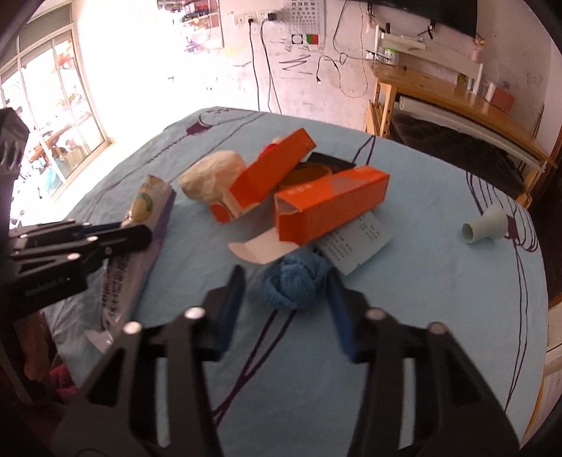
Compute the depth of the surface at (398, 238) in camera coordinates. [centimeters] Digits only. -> 14.8
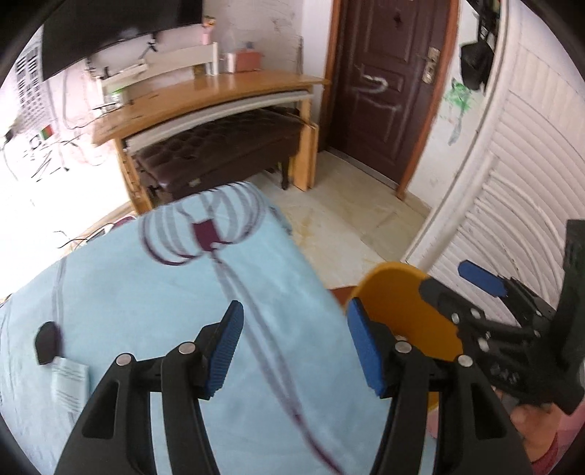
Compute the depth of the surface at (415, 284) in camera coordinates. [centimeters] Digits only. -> 33.8
